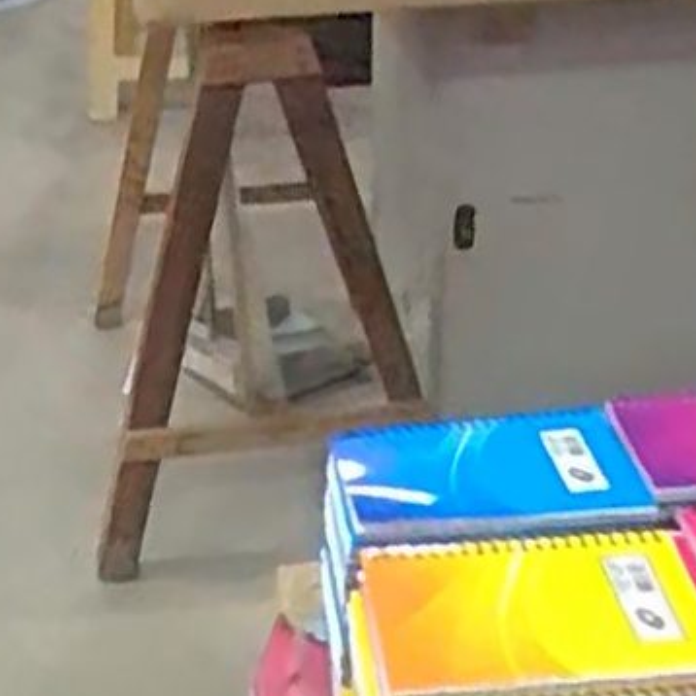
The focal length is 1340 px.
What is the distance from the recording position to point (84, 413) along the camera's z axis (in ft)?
7.044

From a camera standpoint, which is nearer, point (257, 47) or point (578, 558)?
point (578, 558)

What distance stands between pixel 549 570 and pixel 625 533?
0.040 m

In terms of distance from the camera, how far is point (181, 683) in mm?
1705

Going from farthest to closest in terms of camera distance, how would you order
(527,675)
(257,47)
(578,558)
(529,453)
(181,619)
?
(181,619) > (257,47) > (529,453) > (578,558) > (527,675)

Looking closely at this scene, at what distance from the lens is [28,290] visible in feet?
7.979

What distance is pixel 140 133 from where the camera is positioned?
7.476 feet

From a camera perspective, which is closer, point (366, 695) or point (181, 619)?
point (366, 695)

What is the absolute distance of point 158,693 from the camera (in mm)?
1715

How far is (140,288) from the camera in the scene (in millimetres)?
2205

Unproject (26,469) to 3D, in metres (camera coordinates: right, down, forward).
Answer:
(-0.507, 0.192, 2.088)

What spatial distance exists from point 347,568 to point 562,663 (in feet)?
0.351

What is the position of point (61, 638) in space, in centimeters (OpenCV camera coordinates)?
(-40.0, 40.5, 184.4)

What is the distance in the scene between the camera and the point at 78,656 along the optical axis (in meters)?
1.807

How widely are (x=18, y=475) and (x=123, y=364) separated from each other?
10.07 inches

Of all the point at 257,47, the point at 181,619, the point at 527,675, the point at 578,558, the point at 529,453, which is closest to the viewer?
the point at 527,675

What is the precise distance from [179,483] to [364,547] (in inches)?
54.25

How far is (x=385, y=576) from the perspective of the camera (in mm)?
553

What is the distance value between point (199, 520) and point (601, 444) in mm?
1349

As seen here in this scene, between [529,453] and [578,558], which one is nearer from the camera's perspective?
[578,558]

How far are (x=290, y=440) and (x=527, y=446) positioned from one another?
3.713 feet

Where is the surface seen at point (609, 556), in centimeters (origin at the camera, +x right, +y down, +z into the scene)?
(10.8, 8.7, 56.0)

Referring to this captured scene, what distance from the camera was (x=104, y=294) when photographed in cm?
229.1
